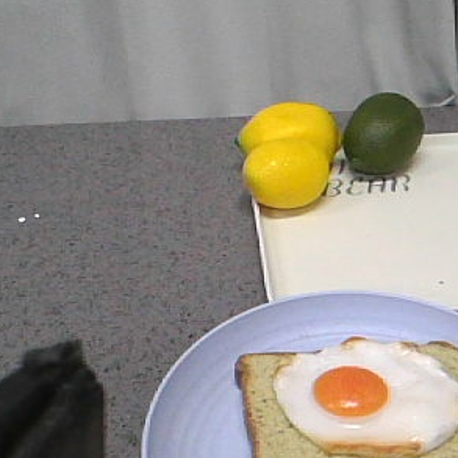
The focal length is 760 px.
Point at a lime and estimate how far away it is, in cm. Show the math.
Position in the image: (385, 128)
Endpoints: (370, 172), (396, 95)
Span in the image = sqrt((396 - 370)**2 + (172 - 95)**2) = 81 px
Actual span ~ 7.2 cm
Distance from the camera = focal length * actual span / span in the image = 760 * 7.2 / 81 = 67.6 cm
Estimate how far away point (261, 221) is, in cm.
61.3
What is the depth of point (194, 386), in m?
0.437
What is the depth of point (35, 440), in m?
0.086
